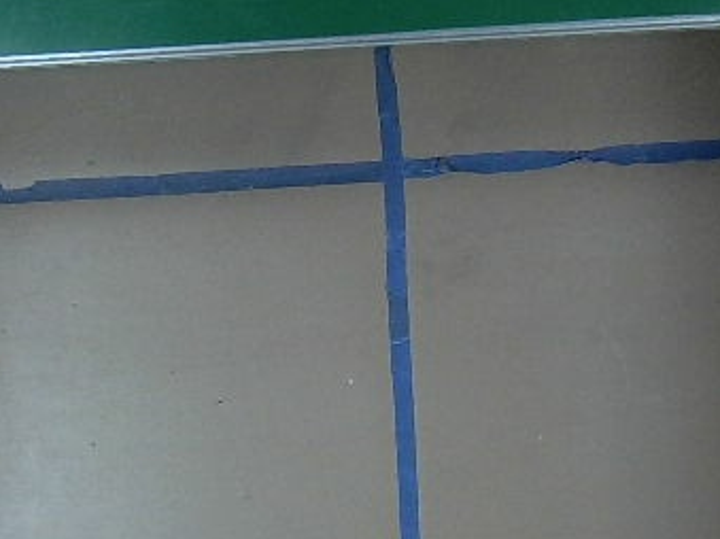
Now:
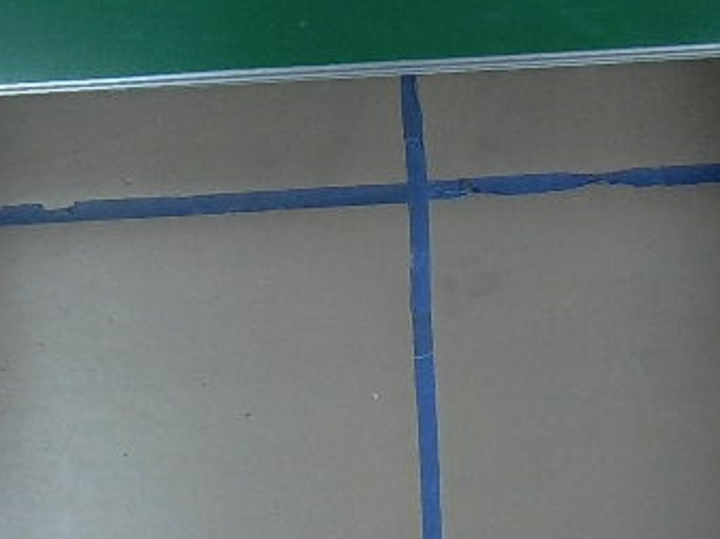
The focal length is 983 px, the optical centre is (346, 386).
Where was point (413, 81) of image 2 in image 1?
[387, 54]
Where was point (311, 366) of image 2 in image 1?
[284, 351]
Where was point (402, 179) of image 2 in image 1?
[377, 157]
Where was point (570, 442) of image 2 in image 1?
[550, 427]
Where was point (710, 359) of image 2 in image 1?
[693, 342]
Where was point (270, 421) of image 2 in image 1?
[243, 408]
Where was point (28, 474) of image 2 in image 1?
out of view
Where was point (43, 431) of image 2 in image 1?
[7, 420]
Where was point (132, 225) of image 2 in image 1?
[97, 206]
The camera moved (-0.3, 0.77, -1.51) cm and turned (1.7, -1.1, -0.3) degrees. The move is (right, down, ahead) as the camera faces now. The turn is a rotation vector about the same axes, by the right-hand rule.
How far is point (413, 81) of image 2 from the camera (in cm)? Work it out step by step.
Match in image 1: (387, 54)
Lens distortion: small
With the camera's turn undone = (387, 54) rotated by (-1.7, 1.1, 0.3) degrees = (407, 86)
Disparity in x = 407 - 413 = -6 px, too small to triangulate
Estimated depth ≈ 49.6 cm
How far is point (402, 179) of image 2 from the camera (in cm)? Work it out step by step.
Match in image 1: (377, 157)
Lens distortion: small
With the camera's turn undone = (377, 157) rotated by (-1.7, 1.1, 0.3) degrees = (397, 188)
Disparity in y = 188 - 179 = 9 px, too small to triangulate
Estimated depth ≈ 50.2 cm
